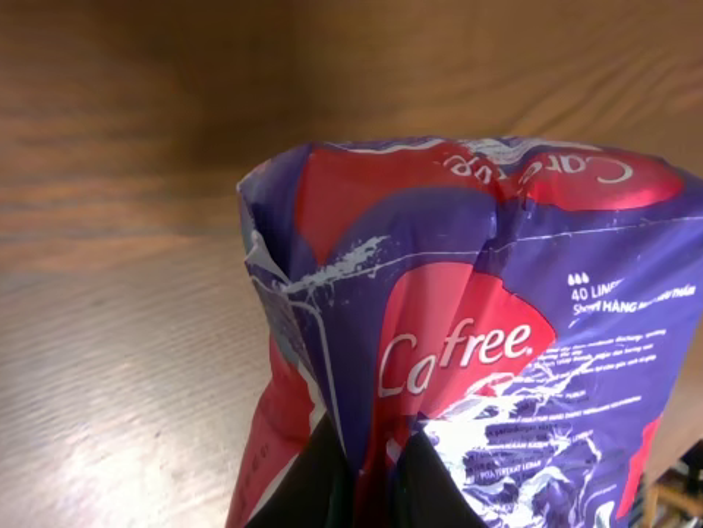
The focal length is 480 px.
**Range to pixel (339,286)?
[A] 4.2 cm [B] 2.5 cm [C] 12.1 cm [D] 7.1 cm**
D

**Range to pixel (459,341)?
[A] 7.9 cm [B] 4.5 cm [C] 13.8 cm [D] 24.1 cm**
A

**Range to pixel (450,232)?
[A] 13.9 cm [B] 7.4 cm**
B

**Range to pixel (141,324)?
[A] 23.8 cm [B] 40.0 cm [C] 14.2 cm**
A

**Range to pixel (170,49)?
[A] 32.8 cm [B] 22.2 cm**
B

**Range to pixel (274,253)?
[A] 8.0 cm [B] 3.1 cm [C] 5.0 cm**
A

**camera to pixel (510,486) distance pls
[A] 9.5 cm [B] 4.7 cm [C] 2.4 cm [D] 1.2 cm**
A

